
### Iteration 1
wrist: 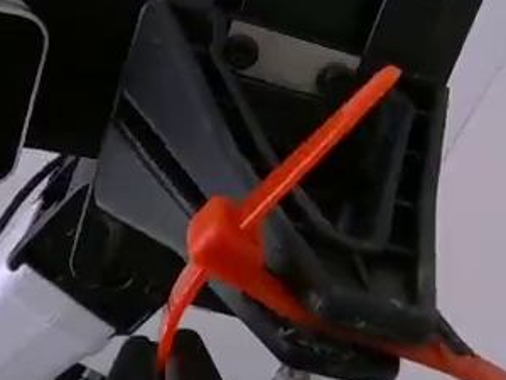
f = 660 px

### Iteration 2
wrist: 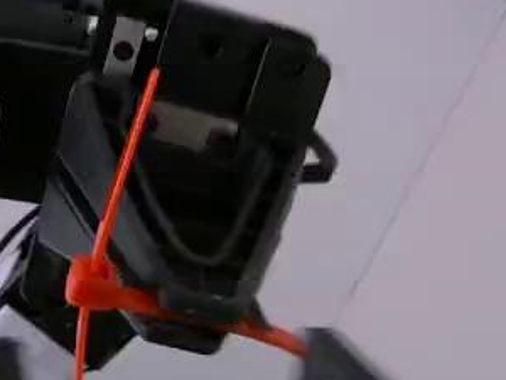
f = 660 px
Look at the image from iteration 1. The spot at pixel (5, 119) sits 139 millimetres from the camera.
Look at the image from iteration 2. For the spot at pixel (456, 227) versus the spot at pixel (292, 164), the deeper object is the spot at pixel (456, 227).
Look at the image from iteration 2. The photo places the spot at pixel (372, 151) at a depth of 893 millimetres.
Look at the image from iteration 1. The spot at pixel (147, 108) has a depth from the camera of 123 millimetres.
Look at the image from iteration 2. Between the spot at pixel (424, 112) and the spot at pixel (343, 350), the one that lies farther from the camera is the spot at pixel (424, 112).
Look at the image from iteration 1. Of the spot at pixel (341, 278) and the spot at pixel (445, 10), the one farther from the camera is the spot at pixel (445, 10).
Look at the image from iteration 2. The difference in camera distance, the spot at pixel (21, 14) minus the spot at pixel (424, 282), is -570 millimetres.
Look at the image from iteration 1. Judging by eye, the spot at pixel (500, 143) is 795 millimetres from the camera.
